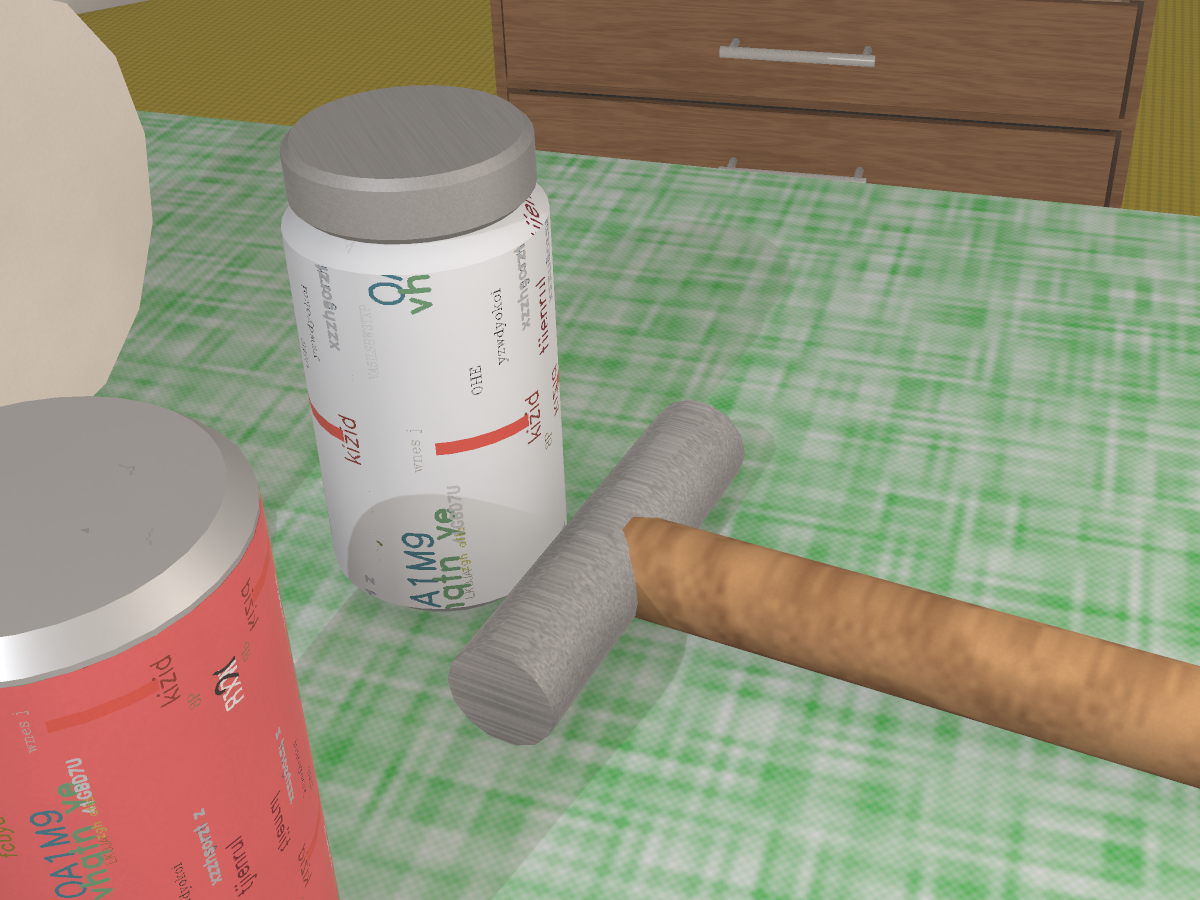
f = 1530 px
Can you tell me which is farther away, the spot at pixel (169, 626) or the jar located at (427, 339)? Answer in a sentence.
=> The jar located at (427, 339) is more distant.
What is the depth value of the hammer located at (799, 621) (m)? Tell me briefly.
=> Maybe 0.346 m.
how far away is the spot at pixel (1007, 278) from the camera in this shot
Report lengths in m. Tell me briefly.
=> 0.516 m from the camera.
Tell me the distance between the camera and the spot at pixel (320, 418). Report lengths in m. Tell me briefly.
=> About 0.359 m from the camera.
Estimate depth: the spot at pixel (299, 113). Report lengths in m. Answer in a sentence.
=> That's 2.942 m.
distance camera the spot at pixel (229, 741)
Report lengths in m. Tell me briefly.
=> About 0.220 m.
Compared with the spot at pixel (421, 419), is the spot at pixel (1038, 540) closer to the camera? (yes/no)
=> No
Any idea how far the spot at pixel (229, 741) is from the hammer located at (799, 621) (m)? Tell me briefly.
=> roughly 0.160 m
